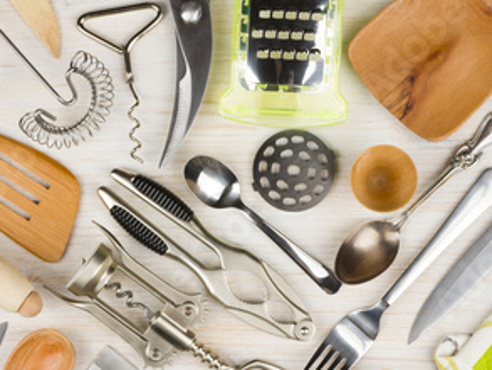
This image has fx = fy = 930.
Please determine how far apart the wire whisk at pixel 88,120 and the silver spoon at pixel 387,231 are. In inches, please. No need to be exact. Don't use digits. Nine inches.
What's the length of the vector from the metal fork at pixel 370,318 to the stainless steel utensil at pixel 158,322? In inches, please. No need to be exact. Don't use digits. Six inches.
